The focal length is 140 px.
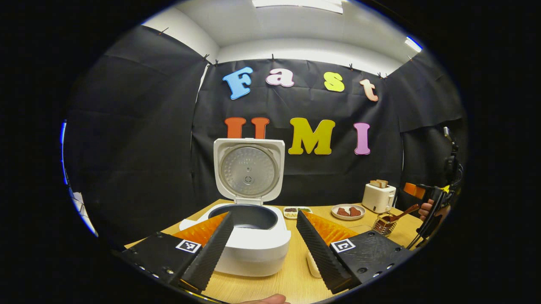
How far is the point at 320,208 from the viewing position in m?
0.741

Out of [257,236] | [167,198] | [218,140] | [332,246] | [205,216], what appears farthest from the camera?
[167,198]

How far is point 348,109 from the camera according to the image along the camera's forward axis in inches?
37.50

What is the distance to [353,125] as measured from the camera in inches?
38.41

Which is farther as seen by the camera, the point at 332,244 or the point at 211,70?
the point at 211,70

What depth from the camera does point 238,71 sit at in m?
0.992

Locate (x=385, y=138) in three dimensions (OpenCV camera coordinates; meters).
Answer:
(1.080, -0.152, 0.922)

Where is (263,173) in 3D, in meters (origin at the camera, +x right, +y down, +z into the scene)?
(-0.024, 0.081, 0.448)

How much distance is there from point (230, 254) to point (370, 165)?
4.098 feet

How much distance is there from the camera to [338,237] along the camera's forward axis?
0.253 feet

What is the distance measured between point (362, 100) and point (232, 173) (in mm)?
1251

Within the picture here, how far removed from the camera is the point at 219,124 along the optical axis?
979mm

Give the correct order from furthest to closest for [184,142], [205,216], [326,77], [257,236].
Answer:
1. [326,77]
2. [184,142]
3. [205,216]
4. [257,236]

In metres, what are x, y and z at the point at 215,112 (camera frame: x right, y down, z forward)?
(-0.441, -0.357, 0.980)

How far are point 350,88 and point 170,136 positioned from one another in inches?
60.61

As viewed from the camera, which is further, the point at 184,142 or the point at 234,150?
the point at 184,142

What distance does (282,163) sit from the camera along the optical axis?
0.435 m

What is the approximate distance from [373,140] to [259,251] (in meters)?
1.260

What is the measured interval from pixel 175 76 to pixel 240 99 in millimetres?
602

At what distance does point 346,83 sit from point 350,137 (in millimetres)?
594

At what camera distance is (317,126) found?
0.978 m

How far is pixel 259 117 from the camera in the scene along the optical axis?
3.215ft
